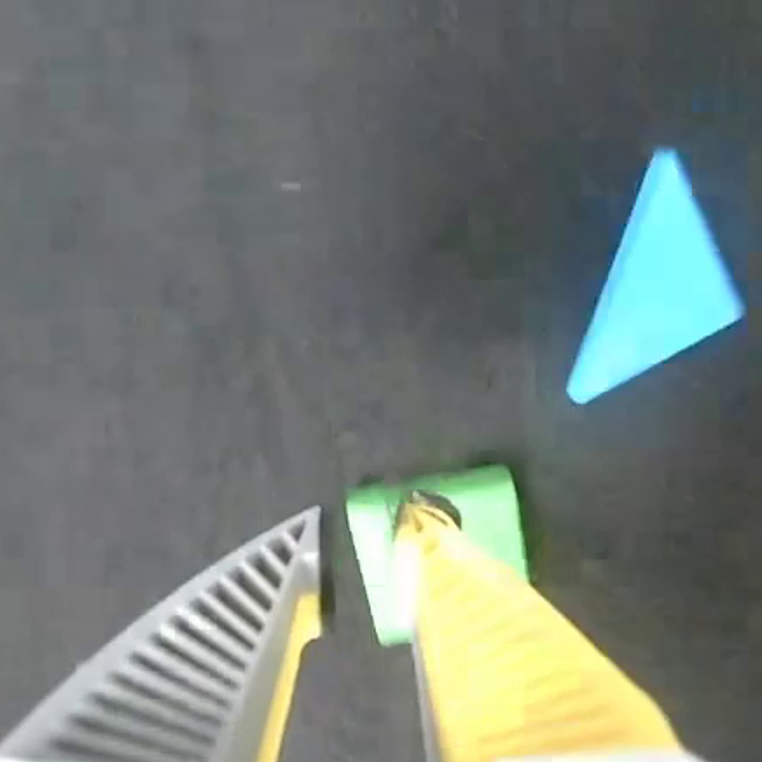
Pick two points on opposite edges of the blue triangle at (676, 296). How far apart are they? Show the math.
Physical size ≈ 2.5 cm
Edge pixels: (609, 271), (738, 319)
Size in the image = √((738 - 609)² + (319 - 271)²) = 138 px
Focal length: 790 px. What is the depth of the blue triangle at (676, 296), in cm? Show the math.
Distance from the camera = focal length × physical size / size in the image = 790 × 2.5 / 138 = 14.3 cm
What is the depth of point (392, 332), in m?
0.151
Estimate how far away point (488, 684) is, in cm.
9.3
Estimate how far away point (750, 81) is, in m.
0.133
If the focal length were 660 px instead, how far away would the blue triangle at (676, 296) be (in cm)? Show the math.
Distance from the camera = focal length × physical size / size in the image = 660 × 2.5 / 138 = 12.0 cm
